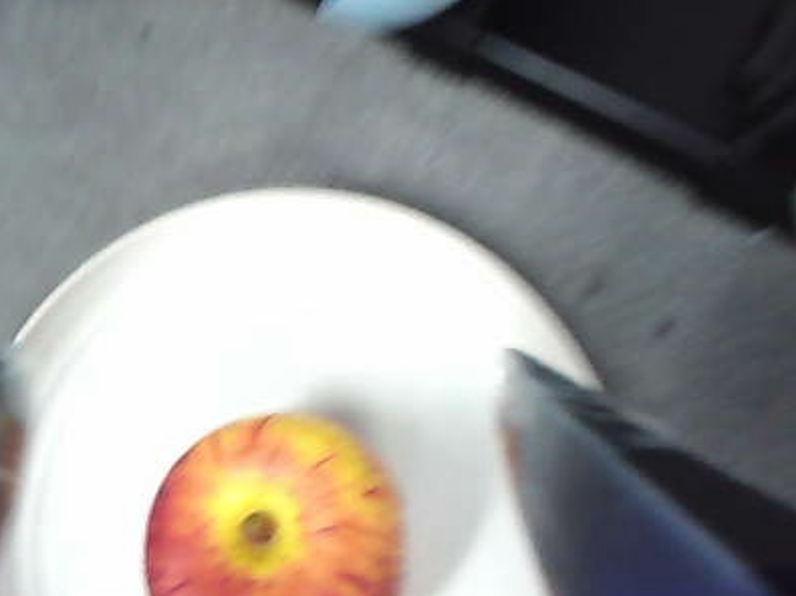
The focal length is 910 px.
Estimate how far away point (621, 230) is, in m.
0.303
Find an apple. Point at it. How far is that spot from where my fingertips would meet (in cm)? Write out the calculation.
Where the fingertips would meet: at (267, 376), depth: about 13.4 cm
Apple: at (277, 514), depth: about 22.4 cm
Forward = object depth - fingertip depth = 22.4 - 13.4 = 9.0 cm
Right of the fingertips: about 0.2 cm
Down from the fingertips: about 5.1 cm
Distance = sqrt(forward^2 + right^2 + down^2) = sqrt(9.0^2 + 0.2^2 + 5.1^2) = 10.3 cm
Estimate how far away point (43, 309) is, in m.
0.293
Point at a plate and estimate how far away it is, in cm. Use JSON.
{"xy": [347, 309], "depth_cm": 29.9}
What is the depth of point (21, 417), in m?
0.125
